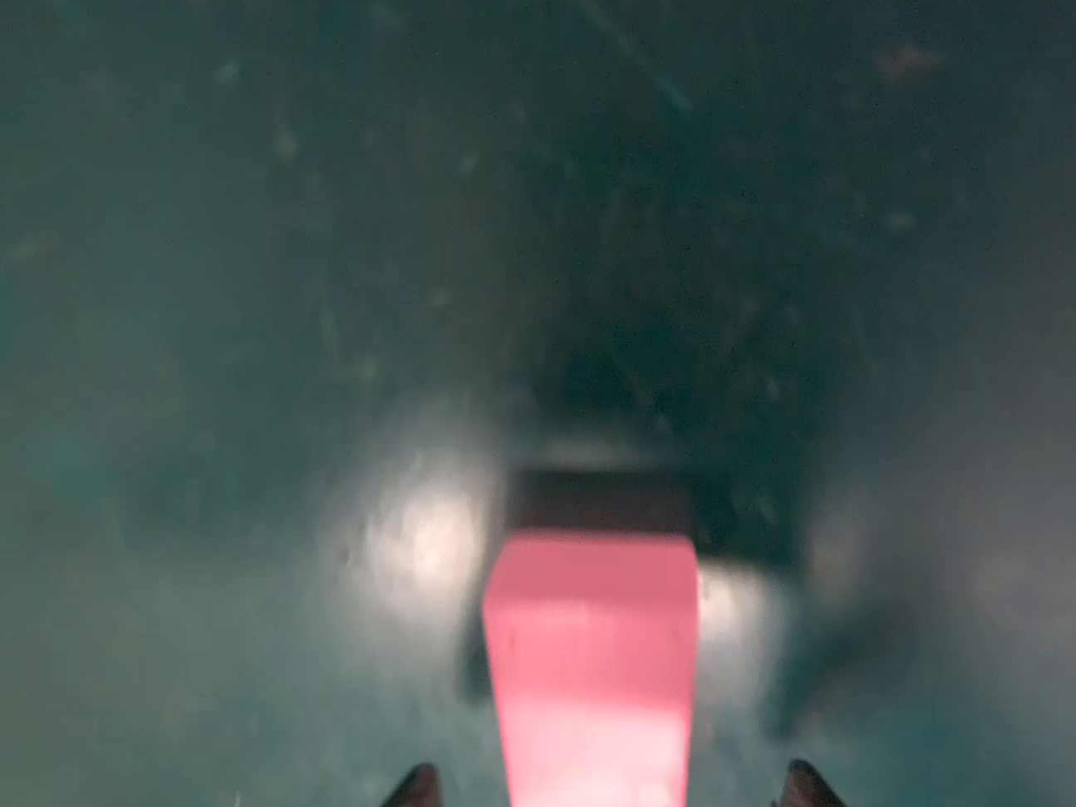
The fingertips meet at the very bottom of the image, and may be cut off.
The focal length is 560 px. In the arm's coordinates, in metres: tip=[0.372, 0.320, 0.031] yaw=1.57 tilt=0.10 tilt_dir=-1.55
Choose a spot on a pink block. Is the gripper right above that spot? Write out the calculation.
Pink block: at (588, 596)
Where the gripper would land: (595, 803)
Error right in the image: about -0.001 m
Error up in the image: about 0.045 m
Image right, in the arm's axes = (cos(yaw), sin(yaw)) = (cos(1.57), sin(1.57)) = (0.001, 1.000)
Image up, in the arm's axes = (-sin(yaw), cos(yaw)) = (-1.000, 0.001)
Move = error right * image right + error up * image up = -0.001 * (0.001, 1.000) + 0.045 * (-1.000, 0.001) = (-0.045, -0.001) m
New position = tip + move = (0.372, 0.320) + (-0.045, -0.001) = (0.327, 0.319) m
Distance to move = sqrt((-0.045)^2 + (-0.001)^2) = 0.045 m
Lined up (within 0.02 m)? 0.045 >= 0.02, so no
